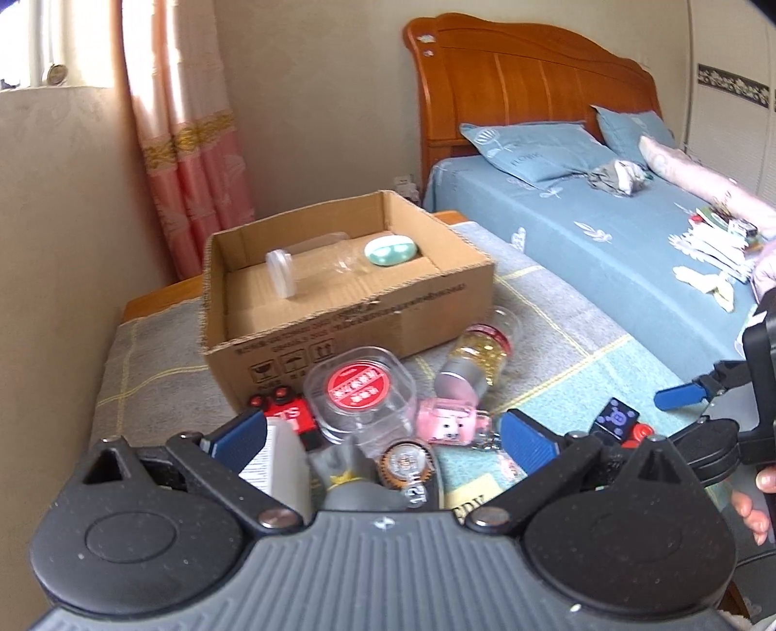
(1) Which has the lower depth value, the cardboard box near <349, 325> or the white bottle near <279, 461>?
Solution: The white bottle.
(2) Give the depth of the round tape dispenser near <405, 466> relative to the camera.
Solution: 23.3 cm.
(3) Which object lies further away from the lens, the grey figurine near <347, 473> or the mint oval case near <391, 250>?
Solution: The mint oval case.
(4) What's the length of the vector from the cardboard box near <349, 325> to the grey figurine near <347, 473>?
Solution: 11.3 cm.
